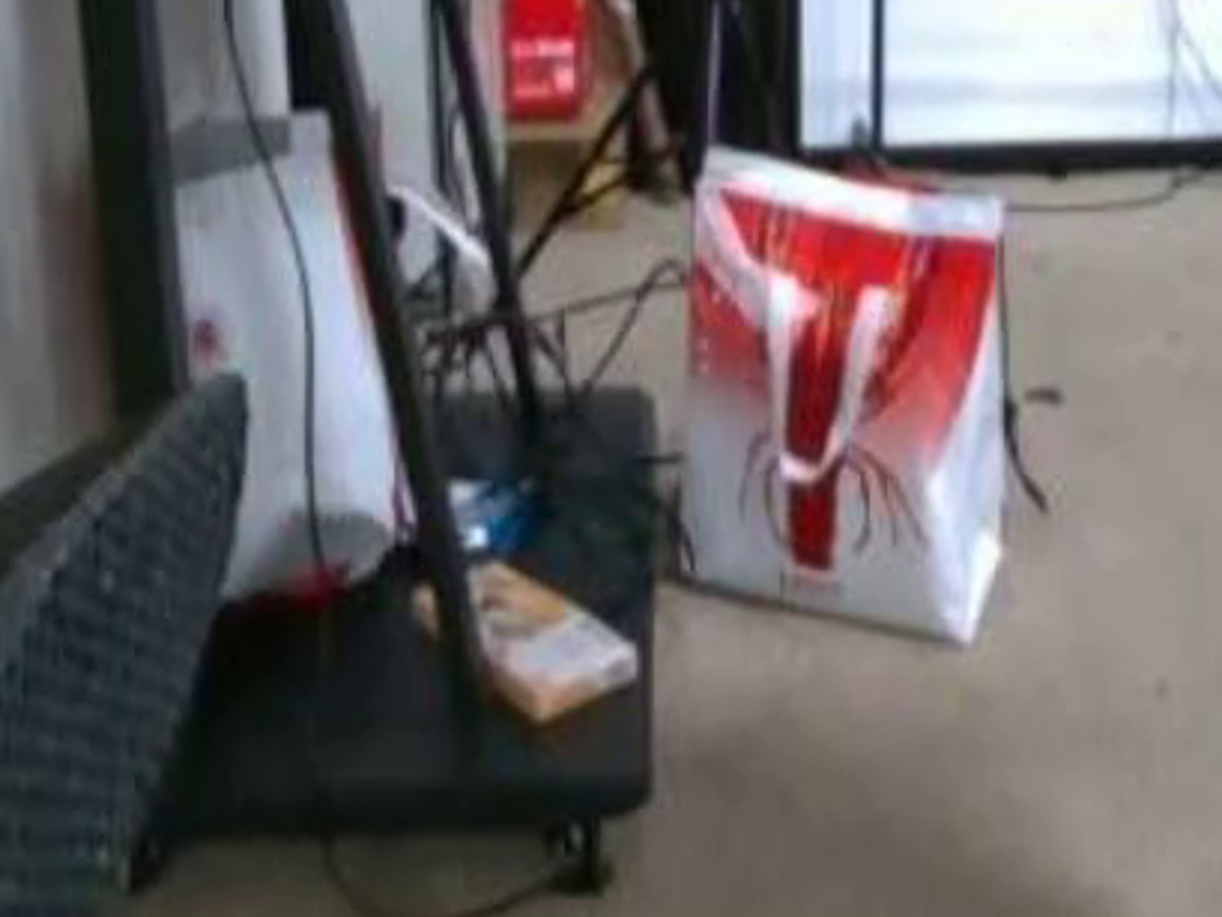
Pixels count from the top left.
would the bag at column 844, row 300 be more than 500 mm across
No

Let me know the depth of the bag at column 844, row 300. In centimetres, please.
132.5 cm

